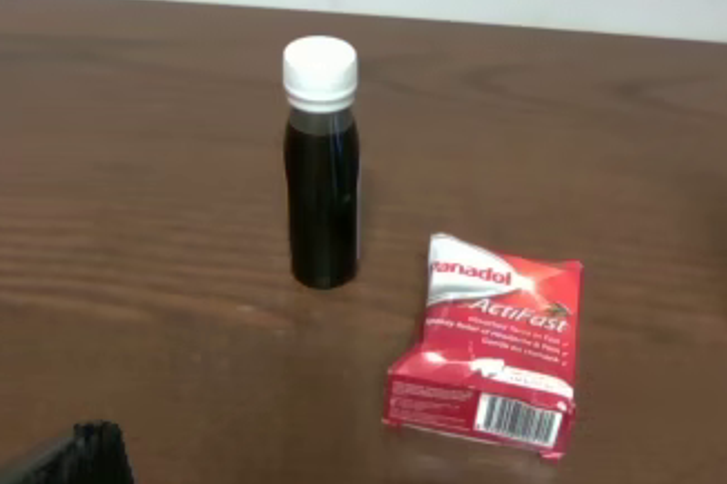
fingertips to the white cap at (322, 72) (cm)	21.5
